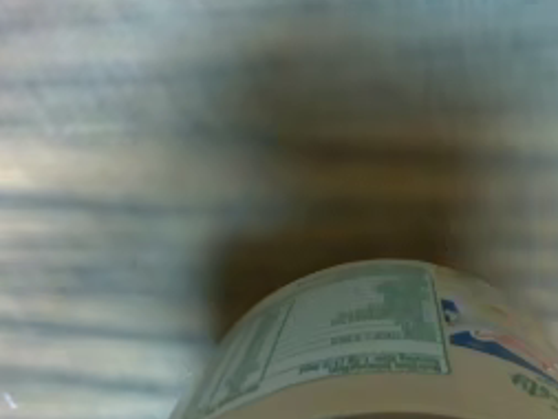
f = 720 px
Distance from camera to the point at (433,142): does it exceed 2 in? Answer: yes
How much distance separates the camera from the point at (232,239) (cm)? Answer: Looks like 12.3 cm.
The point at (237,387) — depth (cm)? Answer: I'd say 8.2 cm.
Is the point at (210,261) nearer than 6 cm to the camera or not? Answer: no
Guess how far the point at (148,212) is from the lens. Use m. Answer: About 0.124 m.
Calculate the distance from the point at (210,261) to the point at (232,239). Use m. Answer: My estimate is 0.005 m.
